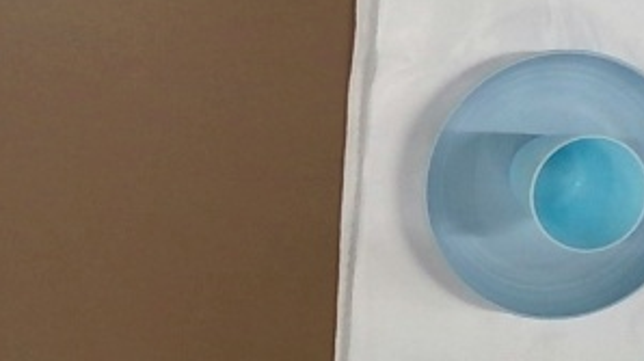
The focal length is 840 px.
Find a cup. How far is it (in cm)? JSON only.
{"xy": [582, 186], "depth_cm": 58.3}
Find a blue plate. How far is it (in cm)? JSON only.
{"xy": [549, 94], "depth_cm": 60.9}
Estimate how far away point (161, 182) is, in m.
0.629
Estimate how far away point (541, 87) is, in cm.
60.8
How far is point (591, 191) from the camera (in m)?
0.580
